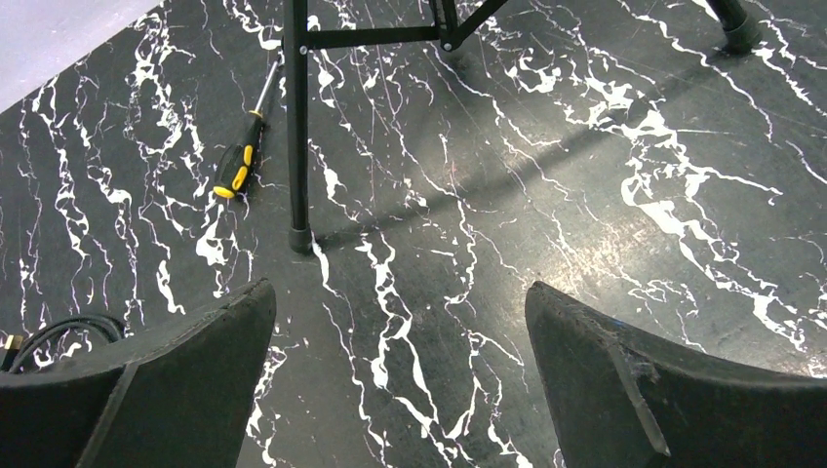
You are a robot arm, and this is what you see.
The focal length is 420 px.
If the yellow-and-black screwdriver at (239, 155) and the tall black tripod at (449, 31) were swept leftward together in the camera's view, which of the tall black tripod at (449, 31) or the yellow-and-black screwdriver at (239, 155) would be at the back, liable to be bumped from behind?

the tall black tripod

To move the view from the yellow-and-black screwdriver at (239, 155) over to the tall black tripod at (449, 31), should the frame pan left or right?

right

